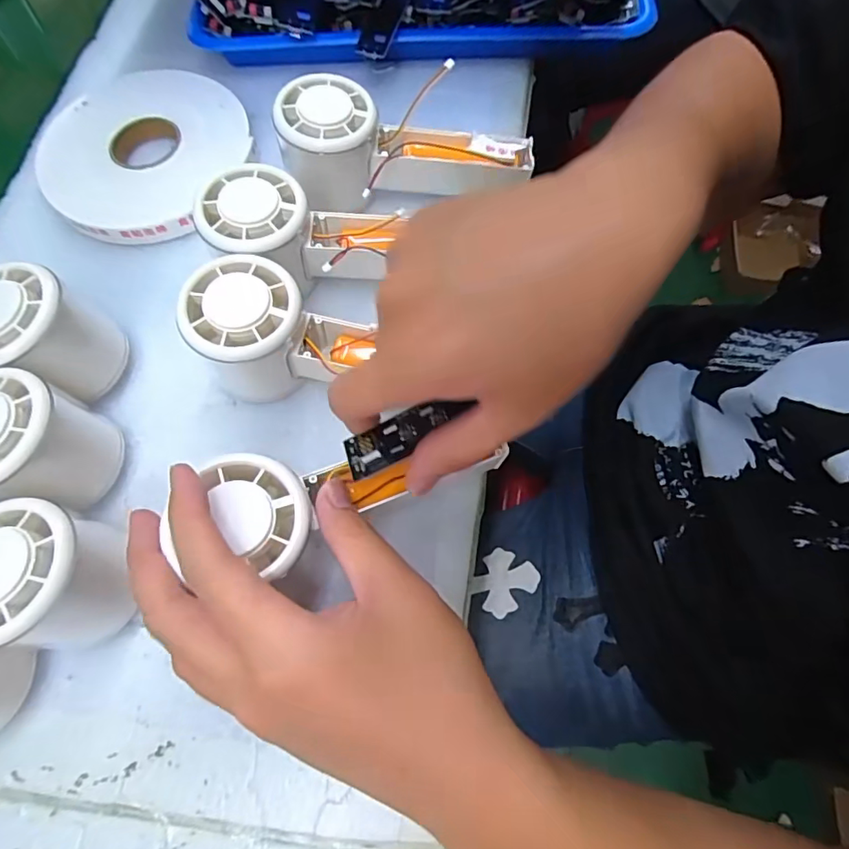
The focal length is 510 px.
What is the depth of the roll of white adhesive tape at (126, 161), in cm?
34.8
